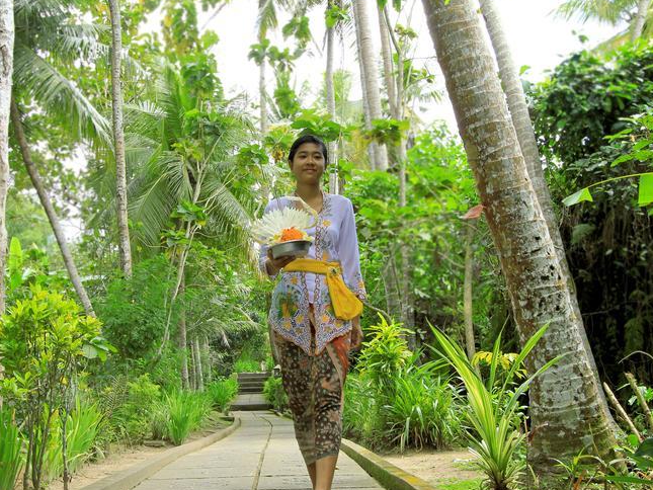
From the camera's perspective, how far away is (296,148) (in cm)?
409

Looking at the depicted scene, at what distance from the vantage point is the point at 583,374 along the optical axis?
13.7 feet

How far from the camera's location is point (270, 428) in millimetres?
14056

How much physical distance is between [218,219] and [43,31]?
19.6ft

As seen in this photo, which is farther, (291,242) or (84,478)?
(84,478)

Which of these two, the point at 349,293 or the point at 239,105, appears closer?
the point at 349,293

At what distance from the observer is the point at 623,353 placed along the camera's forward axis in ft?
26.2

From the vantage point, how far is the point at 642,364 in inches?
308

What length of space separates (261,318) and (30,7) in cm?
1627

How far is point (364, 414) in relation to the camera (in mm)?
8476

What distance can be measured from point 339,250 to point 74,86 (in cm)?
1318

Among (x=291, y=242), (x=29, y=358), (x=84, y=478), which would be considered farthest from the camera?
(x=84, y=478)

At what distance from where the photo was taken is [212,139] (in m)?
13.6

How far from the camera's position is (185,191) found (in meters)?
16.6

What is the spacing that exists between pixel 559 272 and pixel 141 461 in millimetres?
4834

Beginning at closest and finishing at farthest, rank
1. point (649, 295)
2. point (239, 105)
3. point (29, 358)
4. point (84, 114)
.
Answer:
point (29, 358), point (649, 295), point (84, 114), point (239, 105)

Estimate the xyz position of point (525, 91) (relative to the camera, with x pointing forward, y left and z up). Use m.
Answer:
(9.80, -2.68, 2.07)

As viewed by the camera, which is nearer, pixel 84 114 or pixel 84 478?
pixel 84 478

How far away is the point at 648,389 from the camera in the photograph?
5.00m

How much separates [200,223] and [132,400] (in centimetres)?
382

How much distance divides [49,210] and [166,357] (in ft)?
18.4

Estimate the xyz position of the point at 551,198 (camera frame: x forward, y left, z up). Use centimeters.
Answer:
(845, -261, 53)

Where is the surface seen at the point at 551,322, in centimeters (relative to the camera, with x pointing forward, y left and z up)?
(421, -131, -45)
